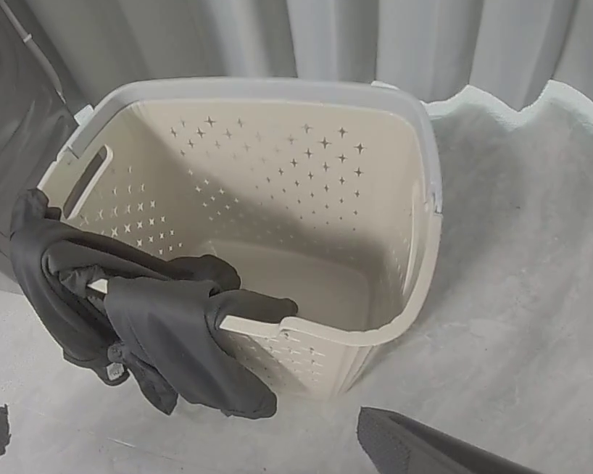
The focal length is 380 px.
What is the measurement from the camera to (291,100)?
0.404 metres

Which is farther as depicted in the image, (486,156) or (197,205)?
(486,156)

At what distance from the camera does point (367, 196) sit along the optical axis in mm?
492

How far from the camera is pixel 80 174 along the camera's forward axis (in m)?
0.394

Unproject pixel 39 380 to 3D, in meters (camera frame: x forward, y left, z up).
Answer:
(0.565, 0.457, -0.281)

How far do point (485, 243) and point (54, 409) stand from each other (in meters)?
0.811

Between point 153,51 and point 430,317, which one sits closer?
point 430,317

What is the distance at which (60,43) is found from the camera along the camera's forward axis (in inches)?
26.37

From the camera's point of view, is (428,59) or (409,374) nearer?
(409,374)

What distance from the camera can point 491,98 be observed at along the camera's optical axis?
851 mm

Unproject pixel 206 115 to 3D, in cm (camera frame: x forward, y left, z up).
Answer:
(44.5, 10.6, 15.1)

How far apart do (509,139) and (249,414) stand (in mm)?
759

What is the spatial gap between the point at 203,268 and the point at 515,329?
511 mm

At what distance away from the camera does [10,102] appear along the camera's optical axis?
51.9 cm

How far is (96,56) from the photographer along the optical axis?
2.388 feet

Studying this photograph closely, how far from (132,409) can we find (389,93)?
0.576 meters

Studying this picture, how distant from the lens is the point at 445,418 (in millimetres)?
525

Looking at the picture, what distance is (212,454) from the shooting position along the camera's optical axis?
0.508 meters

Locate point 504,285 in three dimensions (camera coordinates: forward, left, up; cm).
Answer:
(62.6, -35.1, -8.1)

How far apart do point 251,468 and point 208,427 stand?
0.089 meters

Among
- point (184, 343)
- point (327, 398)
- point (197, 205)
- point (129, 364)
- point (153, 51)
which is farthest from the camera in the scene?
point (153, 51)

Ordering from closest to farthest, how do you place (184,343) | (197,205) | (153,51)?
(184,343) < (197,205) < (153,51)

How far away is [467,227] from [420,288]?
493 millimetres
